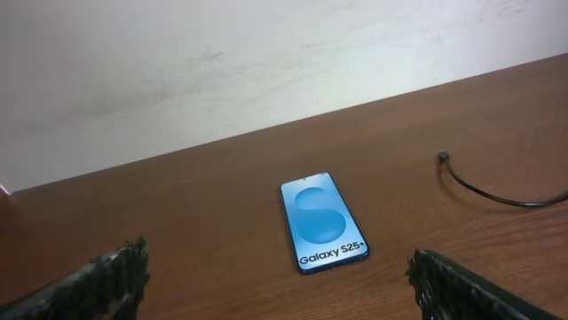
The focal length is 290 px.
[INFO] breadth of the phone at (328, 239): 7.3 centimeters
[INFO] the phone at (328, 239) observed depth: 32.0 centimeters
